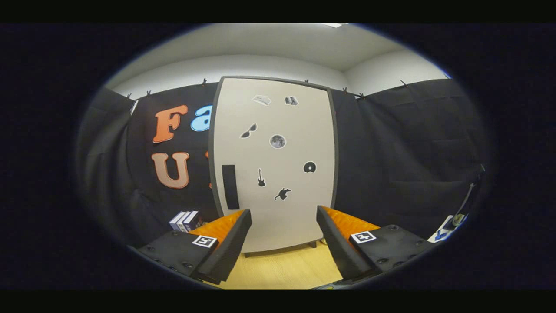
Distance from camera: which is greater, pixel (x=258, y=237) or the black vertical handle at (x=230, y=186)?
It's pixel (x=258, y=237).
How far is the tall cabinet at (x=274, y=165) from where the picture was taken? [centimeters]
It's roughly 38.0 cm from the lens.
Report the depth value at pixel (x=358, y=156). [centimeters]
Around 114.5 cm.
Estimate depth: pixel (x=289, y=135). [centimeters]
It's roughly 38.9 cm from the lens.
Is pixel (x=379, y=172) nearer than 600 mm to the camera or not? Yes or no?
no
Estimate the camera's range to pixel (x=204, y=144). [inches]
32.8 in or so.
